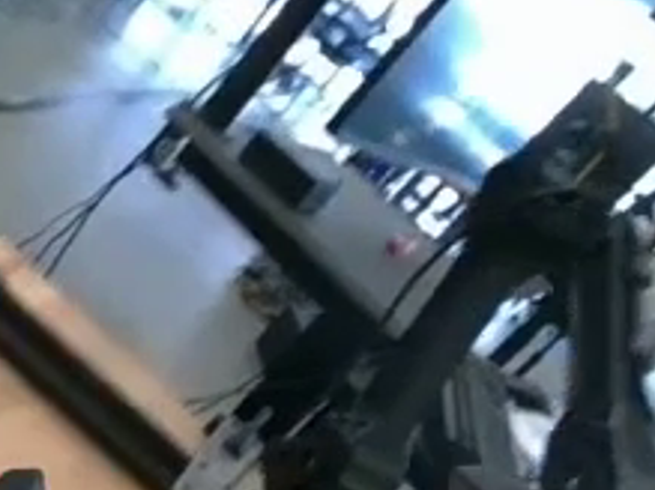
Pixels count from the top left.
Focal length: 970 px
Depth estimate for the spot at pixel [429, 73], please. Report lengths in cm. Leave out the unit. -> 121.3
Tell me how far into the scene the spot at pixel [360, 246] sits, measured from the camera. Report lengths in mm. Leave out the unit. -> 1385
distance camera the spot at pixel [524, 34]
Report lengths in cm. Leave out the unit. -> 133.6
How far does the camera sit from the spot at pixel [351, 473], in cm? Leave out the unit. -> 77.7
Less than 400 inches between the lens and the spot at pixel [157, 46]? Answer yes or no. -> yes
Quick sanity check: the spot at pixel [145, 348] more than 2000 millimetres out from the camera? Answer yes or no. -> yes
